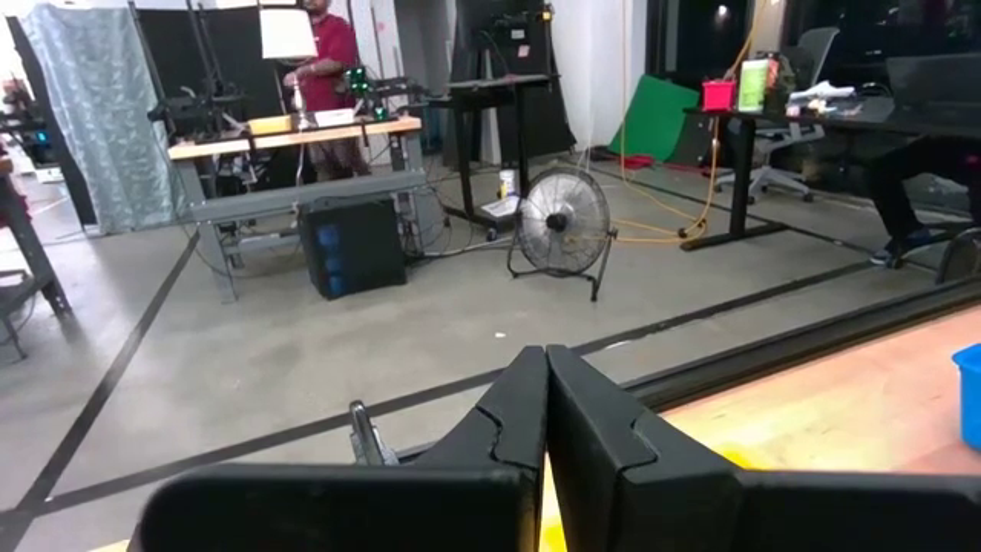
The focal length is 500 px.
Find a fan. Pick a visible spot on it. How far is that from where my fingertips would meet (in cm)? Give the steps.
Where the fingertips would meet: pixel (541, 368), depth ~ 11.0 cm
Fan: pixel (563, 230), depth ~ 232.2 cm
Ahead = object depth - fingertip depth = 232.2 - 11.0 = 221.2 cm
Right of the fingertips ~ 30.9 cm
Down from the fingertips ~ -25.6 cm
Total distance = sqrt(ahead**2 + right**2 + down**2) = sqrt(221.2**2 + 30.9**2 + (-25.6)**2) = 224.8 cm
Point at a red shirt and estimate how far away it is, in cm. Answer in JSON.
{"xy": [311, 85], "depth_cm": 283.1}
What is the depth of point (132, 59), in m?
3.415
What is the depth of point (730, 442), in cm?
31.9
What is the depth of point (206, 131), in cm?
236.9
